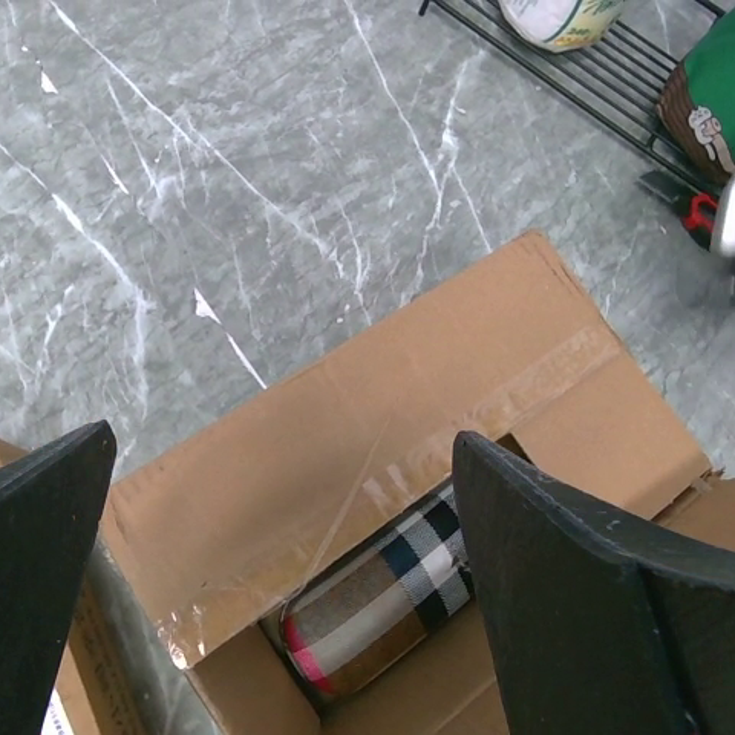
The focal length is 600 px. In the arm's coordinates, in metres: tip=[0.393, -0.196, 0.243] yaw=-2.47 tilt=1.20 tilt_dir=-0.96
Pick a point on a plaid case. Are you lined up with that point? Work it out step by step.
Plaid case: pixel (365, 613)
Spot straight below the gripper: (247, 495)
Offset right in the picture ≈ 0.070 m
Offset up in the picture ≈ -0.052 m
Picture right, in the arm's axes = (cos(yaw), sin(yaw)) = (cos(-2.47), sin(-2.47)) = (-0.783, -0.622)
Picture up, in the arm's axes = (-sin(yaw), cos(yaw)) = (0.622, -0.783)
Move = offset right × picture right + offset up × picture up = 0.070 × (-0.783, -0.622) + (-0.052) × (0.622, -0.783) = (-0.087, -0.003) m
New position = tip + move = (0.393, -0.196) + (-0.087, -0.003) = (0.306, -0.199) m
Distance to move = √((-0.087)² + (-0.003)²) = 0.087 m
Lined up (within 0.02 m)? 0.087 ≥ 0.02, so no
